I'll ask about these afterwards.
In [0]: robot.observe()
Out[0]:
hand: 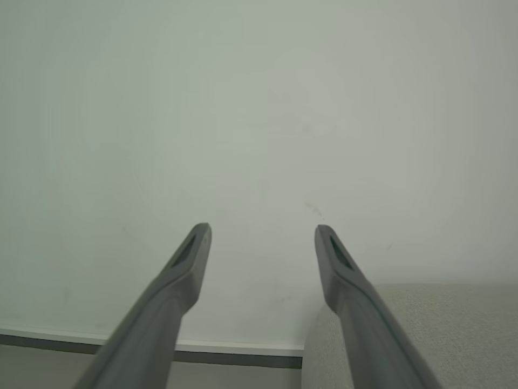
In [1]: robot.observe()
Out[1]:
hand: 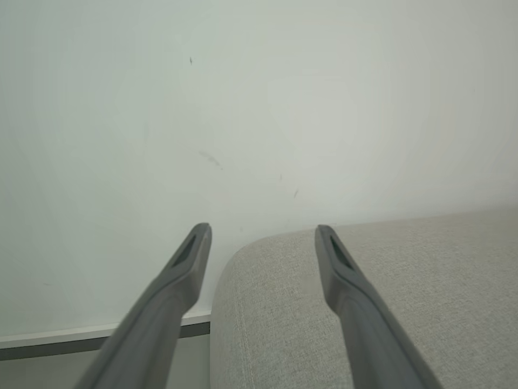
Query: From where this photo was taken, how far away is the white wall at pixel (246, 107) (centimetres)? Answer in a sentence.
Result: The distance from the camera to the white wall at pixel (246, 107) is 46.4 cm.
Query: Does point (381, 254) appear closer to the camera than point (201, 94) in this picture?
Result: Yes
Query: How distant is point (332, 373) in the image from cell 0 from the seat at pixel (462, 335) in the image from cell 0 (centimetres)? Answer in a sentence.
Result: The seat at pixel (462, 335) in the image from cell 0 and point (332, 373) in the image from cell 0 sit about 16.4 cm from each other.
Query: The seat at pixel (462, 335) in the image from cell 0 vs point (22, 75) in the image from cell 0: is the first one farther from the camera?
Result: No
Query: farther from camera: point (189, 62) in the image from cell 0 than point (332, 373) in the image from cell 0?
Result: Yes
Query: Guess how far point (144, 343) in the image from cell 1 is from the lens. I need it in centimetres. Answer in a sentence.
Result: Point (144, 343) in the image from cell 1 is at a depth of 6.0 cm.
